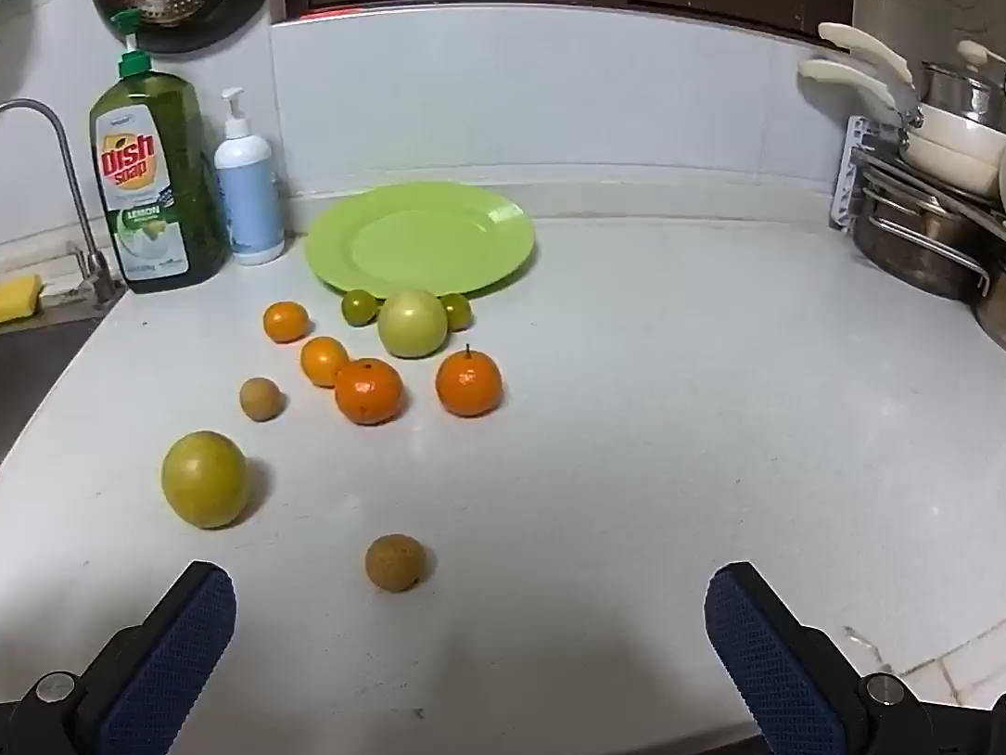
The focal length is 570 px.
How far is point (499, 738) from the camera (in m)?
0.195
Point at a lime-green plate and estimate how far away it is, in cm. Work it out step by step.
Position in the image: (388, 240)
Edges: (306, 244), (533, 233)
Apparent span = √((533 - 306)² + (244 - 233)²) = 227 px
True span ≈ 22.1 cm
Distance from the camera = focal length × true span / apparent span = 570 × 22.1 / 227 = 55.5 cm
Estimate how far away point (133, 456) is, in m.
0.328
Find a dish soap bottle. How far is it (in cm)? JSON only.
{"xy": [156, 190], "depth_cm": 46.2}
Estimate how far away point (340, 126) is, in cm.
56.9
